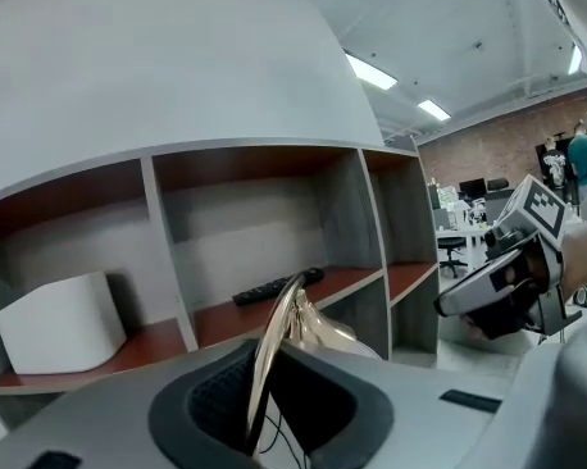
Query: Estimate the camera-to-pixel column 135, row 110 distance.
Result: 9.6 in
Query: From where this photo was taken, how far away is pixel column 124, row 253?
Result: 8.9 in
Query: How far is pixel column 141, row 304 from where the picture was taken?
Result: 9.2 in
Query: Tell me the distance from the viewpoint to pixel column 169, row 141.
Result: 10.8 in
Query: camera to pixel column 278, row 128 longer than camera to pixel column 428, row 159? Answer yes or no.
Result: No
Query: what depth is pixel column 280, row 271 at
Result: 14.4 in
